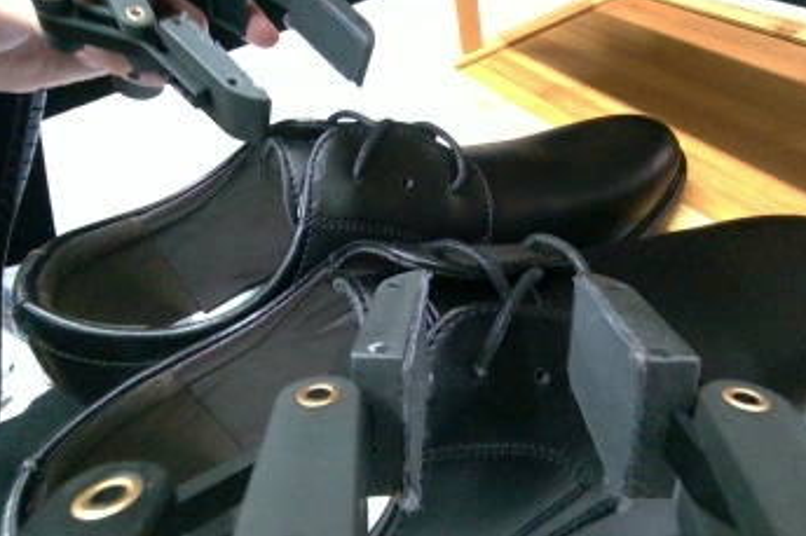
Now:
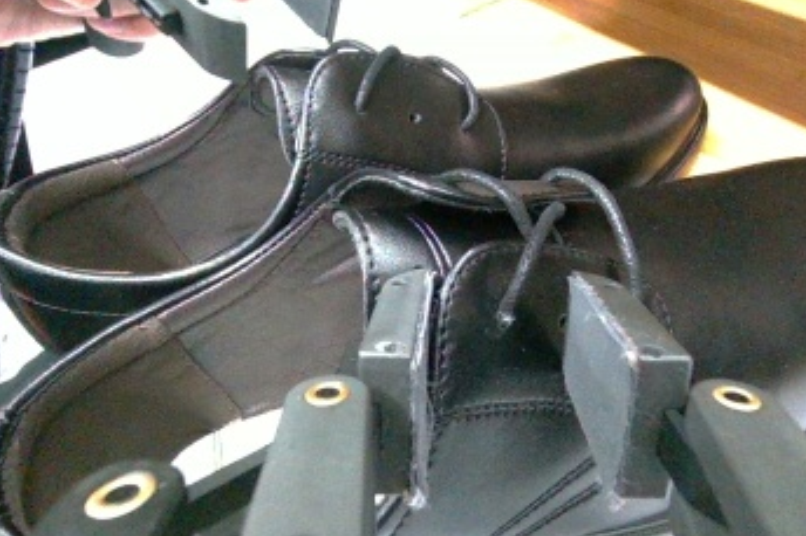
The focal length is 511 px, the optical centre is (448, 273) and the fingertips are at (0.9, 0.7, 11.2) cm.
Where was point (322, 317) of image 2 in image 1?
[321, 365]
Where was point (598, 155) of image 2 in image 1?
[579, 212]
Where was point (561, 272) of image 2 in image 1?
[536, 332]
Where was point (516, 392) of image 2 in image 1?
[491, 438]
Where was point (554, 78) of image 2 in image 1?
[538, 137]
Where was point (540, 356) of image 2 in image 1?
[513, 407]
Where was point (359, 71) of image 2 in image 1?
[357, 142]
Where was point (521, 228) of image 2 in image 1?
[500, 292]
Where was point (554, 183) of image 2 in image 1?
[532, 248]
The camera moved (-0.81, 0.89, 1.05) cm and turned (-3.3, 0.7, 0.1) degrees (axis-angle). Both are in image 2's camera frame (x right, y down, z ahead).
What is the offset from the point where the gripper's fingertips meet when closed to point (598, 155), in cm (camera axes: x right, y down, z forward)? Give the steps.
In image 1: (579, 212)
Lens distortion: small
Without the rotation = (579, 212) rotated by (3.3, -0.7, -0.1) degrees = (573, 182)
Disparity in y = 182 - 155 = 27 px
Pixels from centre = 182 - 273 = -91 px
Depth = (focal length * move down - pixels from centre * move ahead) / disparity = (511 * 0.89 - (-91) * 1.05) / 27 = (454.79 - (-95.55)) / 27 = 550.34 / 27 = 20.4 cm
Right of the camera = (x - centre x) * depth / focal length = (598 - 448) * 20.4 / 511 = 6.0 cm
Down from the camera = (y - centre y) * depth / focal length = (155 - 273) * 20.4 / 511 = -4.7 cm
From the fingertips = (right, down, depth) - fingertips = (6.0, -4.7, 20.4) - (0.9, 0.7, 11.2) = (5.1, -5.4, 9.2) cm
Between the fingers? no
